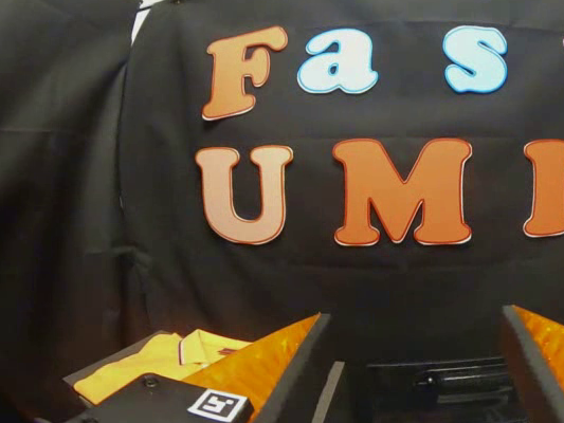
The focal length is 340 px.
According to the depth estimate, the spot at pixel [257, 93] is 102.6 cm from the camera.
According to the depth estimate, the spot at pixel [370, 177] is 90.4 cm from the camera.
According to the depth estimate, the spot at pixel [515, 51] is 73.5 cm from the camera.
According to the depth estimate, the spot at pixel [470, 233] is 83.3 cm from the camera.
